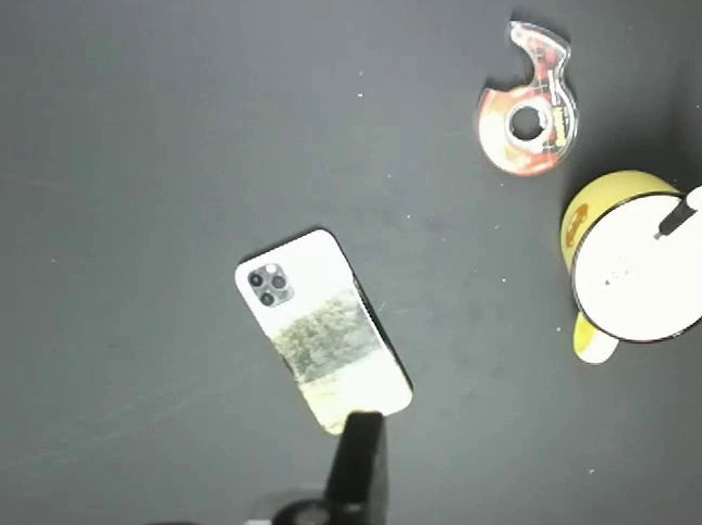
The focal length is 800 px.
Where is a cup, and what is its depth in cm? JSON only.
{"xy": [648, 249], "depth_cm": 48.5}
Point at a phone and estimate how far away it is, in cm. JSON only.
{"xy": [294, 282], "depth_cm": 55.9}
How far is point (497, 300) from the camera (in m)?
0.58
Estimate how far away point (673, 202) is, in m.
0.47
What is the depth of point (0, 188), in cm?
53.0
